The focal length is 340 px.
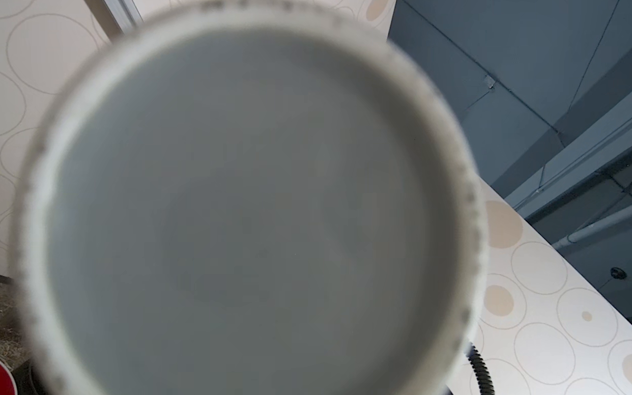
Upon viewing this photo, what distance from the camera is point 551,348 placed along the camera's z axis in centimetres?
70.1

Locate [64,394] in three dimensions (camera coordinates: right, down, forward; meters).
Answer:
(-0.038, 0.028, 0.045)

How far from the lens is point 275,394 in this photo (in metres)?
0.064

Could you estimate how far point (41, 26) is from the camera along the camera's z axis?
38.0 centimetres

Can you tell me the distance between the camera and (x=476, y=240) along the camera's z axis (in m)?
0.067

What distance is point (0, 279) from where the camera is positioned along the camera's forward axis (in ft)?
1.755

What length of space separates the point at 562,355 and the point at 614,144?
2.170 m

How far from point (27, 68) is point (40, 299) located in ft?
1.650

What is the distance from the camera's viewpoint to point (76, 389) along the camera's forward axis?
4.6 cm

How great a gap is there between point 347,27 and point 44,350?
0.229ft

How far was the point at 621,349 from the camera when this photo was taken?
2.315 feet

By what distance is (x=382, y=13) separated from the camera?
786mm

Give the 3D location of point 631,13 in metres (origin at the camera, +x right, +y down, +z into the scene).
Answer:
(1.687, -0.923, 2.182)

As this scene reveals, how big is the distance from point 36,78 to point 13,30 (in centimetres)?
6.1

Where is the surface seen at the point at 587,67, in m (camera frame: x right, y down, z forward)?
(1.688, -0.753, 2.470)

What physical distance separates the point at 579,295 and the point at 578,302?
0.50 inches

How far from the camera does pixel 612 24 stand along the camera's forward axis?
2.267 meters
